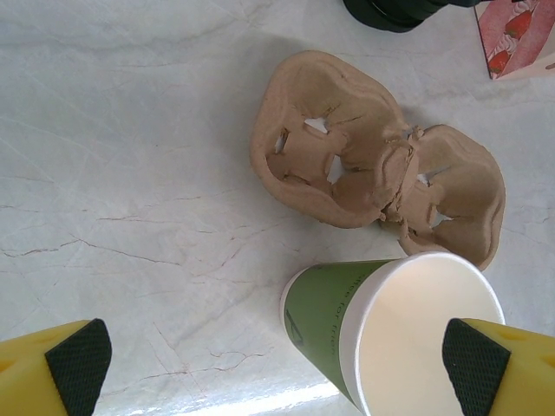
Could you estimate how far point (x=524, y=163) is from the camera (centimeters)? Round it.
35 cm
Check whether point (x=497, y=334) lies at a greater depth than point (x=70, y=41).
no
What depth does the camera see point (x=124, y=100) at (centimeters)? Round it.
21 cm
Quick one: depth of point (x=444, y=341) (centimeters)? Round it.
9 cm
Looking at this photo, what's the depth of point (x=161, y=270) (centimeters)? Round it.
21 cm
